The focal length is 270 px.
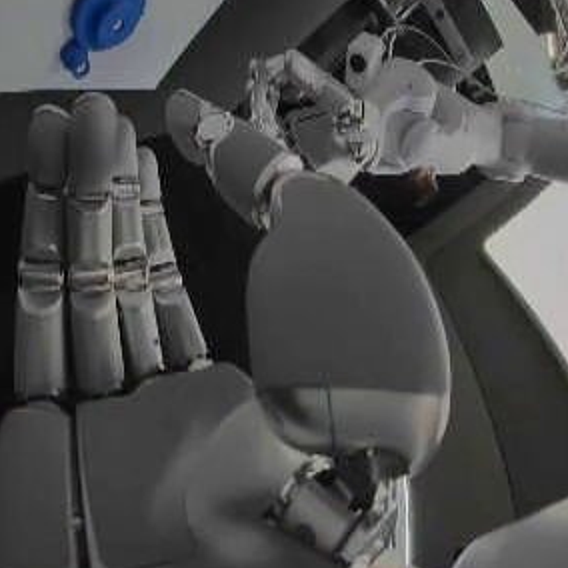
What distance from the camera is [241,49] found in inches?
15.64

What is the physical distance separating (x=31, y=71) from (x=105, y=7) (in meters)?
0.074

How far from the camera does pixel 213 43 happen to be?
0.310 metres

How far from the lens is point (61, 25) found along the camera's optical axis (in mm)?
102

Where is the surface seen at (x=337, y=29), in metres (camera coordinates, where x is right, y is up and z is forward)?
(0.346, 1.035, 1.150)

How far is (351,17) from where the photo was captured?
1.119 m

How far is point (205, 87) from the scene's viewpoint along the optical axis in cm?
42.8

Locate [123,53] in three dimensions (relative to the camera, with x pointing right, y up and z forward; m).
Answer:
(-0.149, 0.176, 0.182)

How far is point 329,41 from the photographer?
118.2 centimetres

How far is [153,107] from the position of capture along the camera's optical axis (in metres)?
0.345

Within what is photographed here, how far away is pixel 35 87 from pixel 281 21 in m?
0.443

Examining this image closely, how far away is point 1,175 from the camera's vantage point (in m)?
0.169

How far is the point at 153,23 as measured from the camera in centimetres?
17.9

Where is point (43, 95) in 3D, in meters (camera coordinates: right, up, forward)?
(-0.206, 0.126, 0.141)
